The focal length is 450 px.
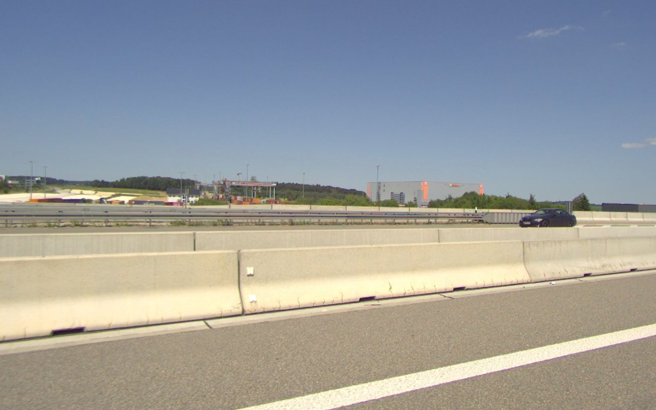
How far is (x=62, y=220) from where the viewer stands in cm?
2209

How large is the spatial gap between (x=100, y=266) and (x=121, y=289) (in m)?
0.35

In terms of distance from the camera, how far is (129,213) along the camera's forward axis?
2229 cm

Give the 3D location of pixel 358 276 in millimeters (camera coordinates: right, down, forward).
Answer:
(491, 1088, 7060)

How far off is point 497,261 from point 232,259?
533 centimetres

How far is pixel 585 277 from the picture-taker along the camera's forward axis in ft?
31.4

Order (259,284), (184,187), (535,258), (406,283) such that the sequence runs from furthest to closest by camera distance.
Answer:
1. (184,187)
2. (535,258)
3. (406,283)
4. (259,284)

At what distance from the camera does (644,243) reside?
11756mm

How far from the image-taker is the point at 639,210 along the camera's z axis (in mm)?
60625

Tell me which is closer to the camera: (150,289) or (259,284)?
(150,289)

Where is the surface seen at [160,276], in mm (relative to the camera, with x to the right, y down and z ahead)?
(-2089, 852, 5553)

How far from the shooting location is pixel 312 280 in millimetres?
6583

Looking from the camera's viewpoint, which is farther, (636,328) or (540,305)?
(540,305)

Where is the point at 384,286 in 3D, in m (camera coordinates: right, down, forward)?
(0.91, 1.27, 7.19)

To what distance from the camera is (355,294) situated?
6817 mm

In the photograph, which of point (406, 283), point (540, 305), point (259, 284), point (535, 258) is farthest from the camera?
point (535, 258)

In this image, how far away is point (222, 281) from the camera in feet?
19.4

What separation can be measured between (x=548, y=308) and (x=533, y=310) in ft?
1.27

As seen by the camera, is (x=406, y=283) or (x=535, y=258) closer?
(x=406, y=283)

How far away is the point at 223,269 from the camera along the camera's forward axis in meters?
5.94

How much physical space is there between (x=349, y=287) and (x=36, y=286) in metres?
4.04

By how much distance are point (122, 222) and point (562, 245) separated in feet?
65.5

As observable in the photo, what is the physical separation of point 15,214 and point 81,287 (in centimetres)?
1846
